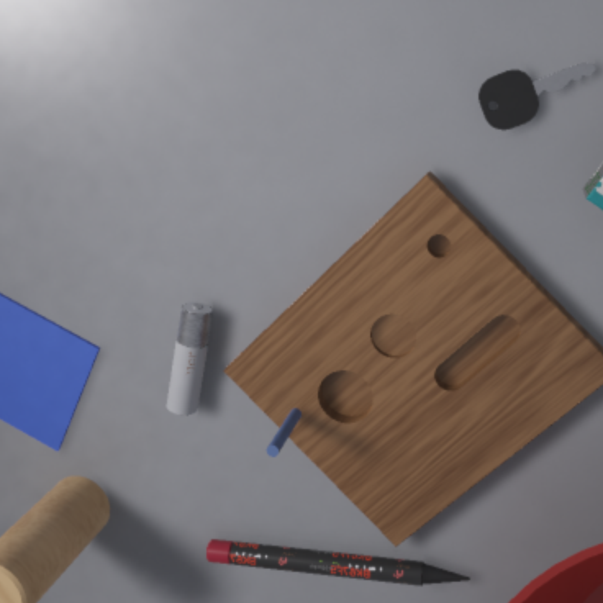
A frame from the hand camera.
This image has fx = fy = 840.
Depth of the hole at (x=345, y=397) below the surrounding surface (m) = 0.008
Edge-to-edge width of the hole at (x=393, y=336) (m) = 0.020
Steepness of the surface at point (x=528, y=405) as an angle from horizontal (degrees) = 0
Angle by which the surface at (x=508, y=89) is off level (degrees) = 0
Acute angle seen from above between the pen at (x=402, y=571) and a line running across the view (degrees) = 2
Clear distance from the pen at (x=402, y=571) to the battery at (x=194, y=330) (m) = 0.067
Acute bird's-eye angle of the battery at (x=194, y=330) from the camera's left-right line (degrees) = 80
